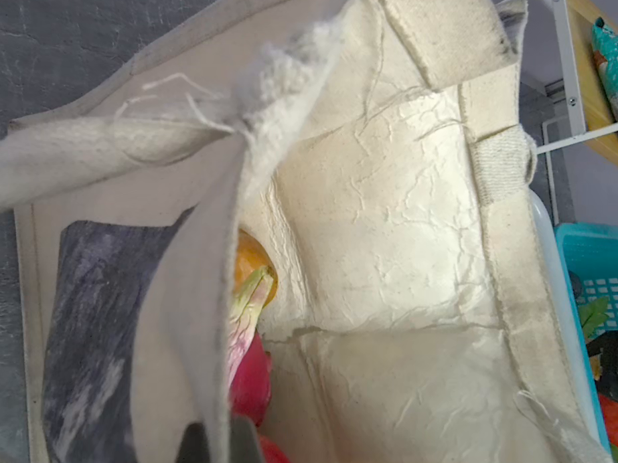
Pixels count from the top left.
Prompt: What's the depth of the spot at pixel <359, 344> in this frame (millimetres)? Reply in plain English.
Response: 343 millimetres, roughly.

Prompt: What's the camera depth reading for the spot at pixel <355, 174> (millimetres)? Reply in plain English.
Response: 304 millimetres or so.

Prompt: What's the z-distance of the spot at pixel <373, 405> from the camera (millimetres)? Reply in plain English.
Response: Roughly 323 millimetres from the viewpoint.

